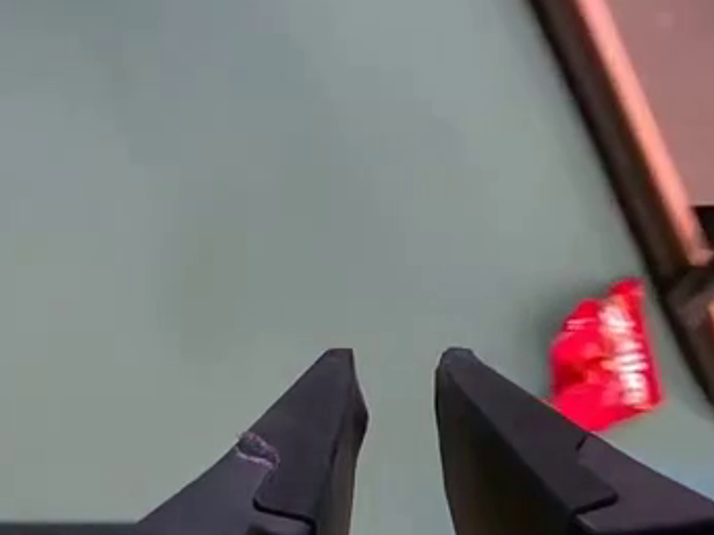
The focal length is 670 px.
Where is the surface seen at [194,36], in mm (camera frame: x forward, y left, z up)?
(311, 76, 107)

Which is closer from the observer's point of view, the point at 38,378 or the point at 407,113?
the point at 38,378

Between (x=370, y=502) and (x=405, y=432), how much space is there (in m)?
0.040

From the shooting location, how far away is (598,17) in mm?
361

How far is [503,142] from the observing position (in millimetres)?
357

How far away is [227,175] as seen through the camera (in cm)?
31.8

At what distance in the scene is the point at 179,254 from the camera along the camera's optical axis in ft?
1.030

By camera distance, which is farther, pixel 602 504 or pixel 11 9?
pixel 11 9

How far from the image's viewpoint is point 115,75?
11.90 inches

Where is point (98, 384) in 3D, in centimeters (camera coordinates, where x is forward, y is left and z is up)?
(30.6, 11.9, -5.4)

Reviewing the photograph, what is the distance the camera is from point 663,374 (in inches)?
15.22

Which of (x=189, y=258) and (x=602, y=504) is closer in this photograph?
(x=602, y=504)

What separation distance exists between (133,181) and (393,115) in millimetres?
130

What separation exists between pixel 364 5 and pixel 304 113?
62mm

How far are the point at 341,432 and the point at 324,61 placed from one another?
0.917 feet

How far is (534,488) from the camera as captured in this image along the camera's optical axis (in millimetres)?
67

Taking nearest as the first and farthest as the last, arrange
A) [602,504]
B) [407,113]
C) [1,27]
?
[602,504] → [1,27] → [407,113]

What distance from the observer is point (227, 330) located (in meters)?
0.321

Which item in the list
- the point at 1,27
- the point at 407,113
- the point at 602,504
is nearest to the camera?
the point at 602,504

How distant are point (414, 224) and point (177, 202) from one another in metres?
0.117

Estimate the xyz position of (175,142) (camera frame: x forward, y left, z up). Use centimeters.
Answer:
(31.1, 8.4, 5.8)

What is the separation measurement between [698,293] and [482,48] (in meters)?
0.177

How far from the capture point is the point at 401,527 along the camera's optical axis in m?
0.349
